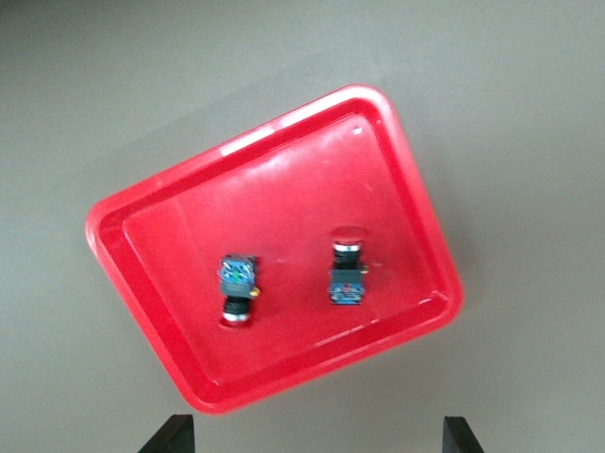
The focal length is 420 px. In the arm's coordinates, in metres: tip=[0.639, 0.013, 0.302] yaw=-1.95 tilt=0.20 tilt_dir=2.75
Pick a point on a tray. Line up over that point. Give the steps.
Tray: at (300, 174)
Spot straight below the gripper: (336, 249)
Offset right in the image ≈ -0.037 m
Offset up in the image ≈ 0.074 m
Image right, in the arm's axes = (cos(yaw), sin(yaw)) = (cos(-1.95), sin(-1.95)) = (-0.370, -0.929)
Image up, in the arm's axes = (-sin(yaw), cos(yaw)) = (0.929, -0.370)
Move = offset right * image right + offset up * image up = -0.037 * (-0.370, -0.929) + 0.074 * (0.929, -0.370) = (0.082, 0.007) m
Target = tip + move = (0.639, 0.013) + (0.082, 0.007) = (0.721, 0.020) m
Length of the move = sqrt(0.082^2 + 0.007^2) = 0.082 m
Already lined up (within 0.02 m)? 0.082 >= 0.02, so no
